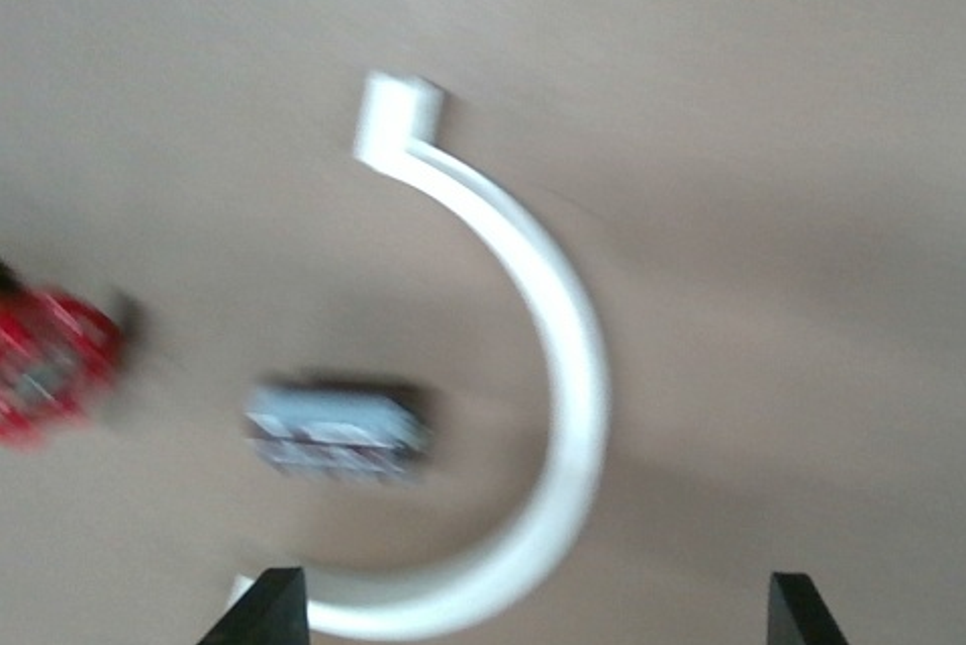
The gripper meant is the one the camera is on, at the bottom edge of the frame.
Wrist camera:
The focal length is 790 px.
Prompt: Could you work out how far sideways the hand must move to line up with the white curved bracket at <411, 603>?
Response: 1.9 inches left

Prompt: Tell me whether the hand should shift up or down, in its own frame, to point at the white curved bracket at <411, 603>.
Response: Down

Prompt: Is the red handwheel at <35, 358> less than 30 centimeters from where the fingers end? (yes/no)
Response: Yes

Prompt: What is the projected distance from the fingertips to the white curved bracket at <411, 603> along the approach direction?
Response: 3.7 inches

